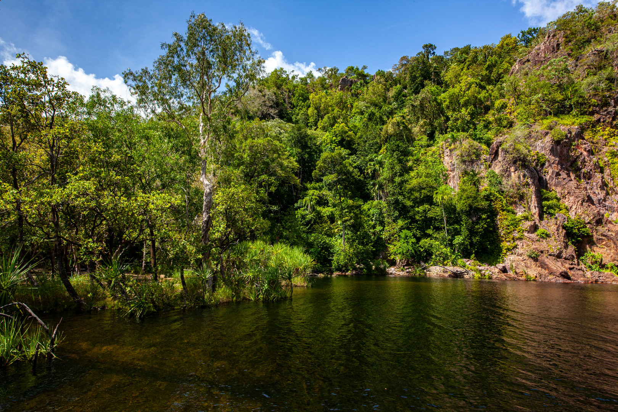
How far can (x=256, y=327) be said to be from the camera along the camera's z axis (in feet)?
39.5

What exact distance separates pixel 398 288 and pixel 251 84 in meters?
20.2

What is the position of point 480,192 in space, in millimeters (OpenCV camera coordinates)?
(24535, -1879, 40812)

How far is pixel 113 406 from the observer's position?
19.5ft

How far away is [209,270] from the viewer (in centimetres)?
1603

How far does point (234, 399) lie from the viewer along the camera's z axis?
6281 mm

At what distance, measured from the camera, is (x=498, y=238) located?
38.8 meters

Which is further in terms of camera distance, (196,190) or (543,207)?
(543,207)

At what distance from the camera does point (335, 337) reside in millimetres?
10922

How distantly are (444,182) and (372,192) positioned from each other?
11506 mm

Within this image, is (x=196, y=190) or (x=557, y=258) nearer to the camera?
(x=196, y=190)

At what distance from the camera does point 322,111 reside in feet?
241

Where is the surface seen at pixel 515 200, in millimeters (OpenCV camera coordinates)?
(28288, -707, 39219)

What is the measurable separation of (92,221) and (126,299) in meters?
4.33

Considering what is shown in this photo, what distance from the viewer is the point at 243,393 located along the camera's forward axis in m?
6.57

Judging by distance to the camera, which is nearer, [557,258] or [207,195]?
[207,195]

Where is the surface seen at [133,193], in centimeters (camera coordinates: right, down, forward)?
(-955, -65, 1555)

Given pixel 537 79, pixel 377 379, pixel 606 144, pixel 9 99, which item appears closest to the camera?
pixel 377 379

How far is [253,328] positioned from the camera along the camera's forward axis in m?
11.8

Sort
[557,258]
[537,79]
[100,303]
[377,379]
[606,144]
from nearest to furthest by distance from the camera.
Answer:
[377,379], [100,303], [557,258], [606,144], [537,79]

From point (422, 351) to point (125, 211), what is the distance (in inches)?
525

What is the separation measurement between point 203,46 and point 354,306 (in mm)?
19371

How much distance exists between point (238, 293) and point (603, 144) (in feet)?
173
